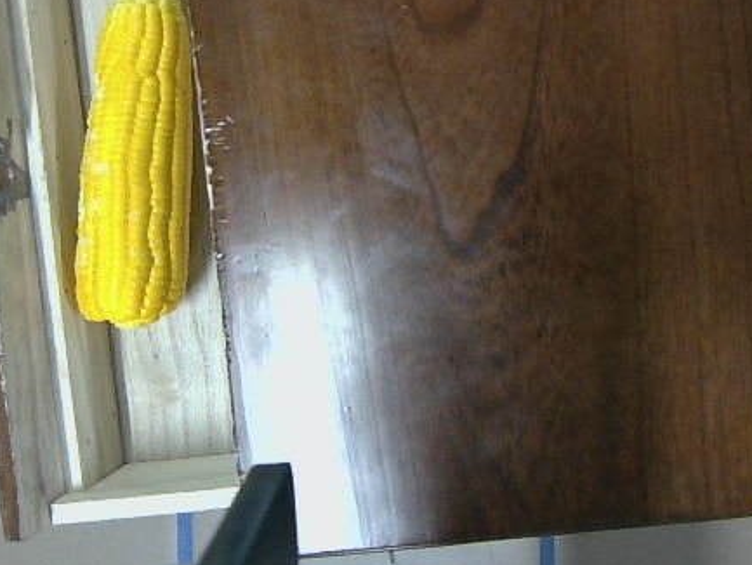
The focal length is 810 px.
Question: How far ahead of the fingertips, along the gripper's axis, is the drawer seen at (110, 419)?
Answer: 9.6 in.

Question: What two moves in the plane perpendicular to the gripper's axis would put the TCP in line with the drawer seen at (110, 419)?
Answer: 7.9 in left, 3.5 in down.

